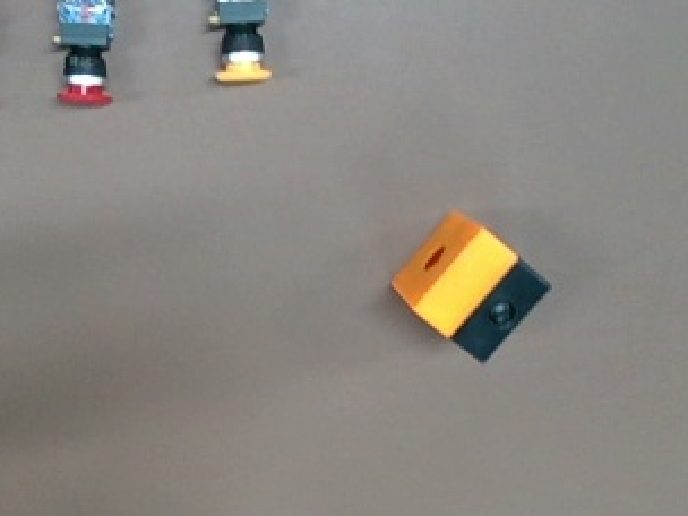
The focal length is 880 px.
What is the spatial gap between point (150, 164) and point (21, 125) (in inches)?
3.76

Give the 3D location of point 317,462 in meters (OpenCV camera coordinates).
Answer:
(-0.022, 0.162, 0.692)

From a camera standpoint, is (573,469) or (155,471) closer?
(155,471)

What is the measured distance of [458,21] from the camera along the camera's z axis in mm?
633

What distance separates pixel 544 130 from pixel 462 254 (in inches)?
5.13

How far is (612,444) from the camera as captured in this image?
726 millimetres

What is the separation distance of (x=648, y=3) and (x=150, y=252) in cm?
39.5

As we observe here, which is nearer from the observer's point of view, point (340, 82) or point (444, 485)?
point (340, 82)

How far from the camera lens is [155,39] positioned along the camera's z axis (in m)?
0.602

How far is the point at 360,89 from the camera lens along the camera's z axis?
0.633m

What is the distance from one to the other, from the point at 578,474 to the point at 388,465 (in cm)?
15.4

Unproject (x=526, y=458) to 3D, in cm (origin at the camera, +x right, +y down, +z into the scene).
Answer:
(14.2, 16.0, 71.8)

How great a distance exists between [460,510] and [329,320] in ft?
0.641

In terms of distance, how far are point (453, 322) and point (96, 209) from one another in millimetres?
265

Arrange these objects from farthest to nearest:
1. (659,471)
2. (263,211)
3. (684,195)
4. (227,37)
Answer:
1. (659,471)
2. (684,195)
3. (263,211)
4. (227,37)

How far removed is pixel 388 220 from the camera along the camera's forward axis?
65.7 centimetres

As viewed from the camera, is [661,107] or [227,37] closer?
[227,37]

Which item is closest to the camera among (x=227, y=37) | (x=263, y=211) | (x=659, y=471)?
(x=227, y=37)

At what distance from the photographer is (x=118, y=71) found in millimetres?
603

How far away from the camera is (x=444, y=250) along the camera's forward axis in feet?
2.039

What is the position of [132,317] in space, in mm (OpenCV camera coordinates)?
(-159, 45, 643)

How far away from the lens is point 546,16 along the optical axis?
0.642 metres

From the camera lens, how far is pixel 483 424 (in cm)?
70.6
